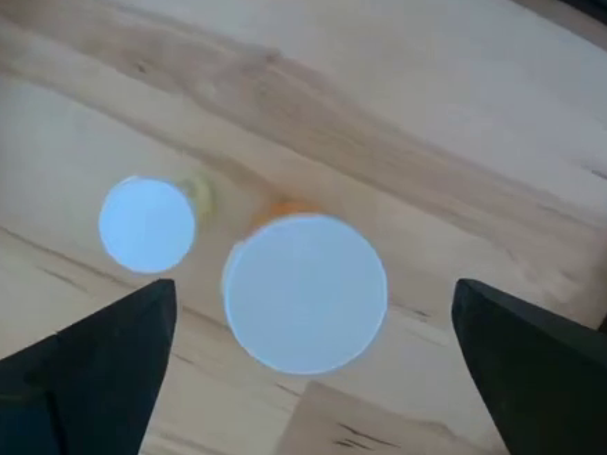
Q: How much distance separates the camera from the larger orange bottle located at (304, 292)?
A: 0.118 meters
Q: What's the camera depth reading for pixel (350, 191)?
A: 0.181 meters
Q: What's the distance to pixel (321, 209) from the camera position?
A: 0.181 meters
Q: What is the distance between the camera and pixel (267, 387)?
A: 0.194 meters
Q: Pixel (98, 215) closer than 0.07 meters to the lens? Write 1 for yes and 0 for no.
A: 0
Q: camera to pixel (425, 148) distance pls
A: 0.180 meters
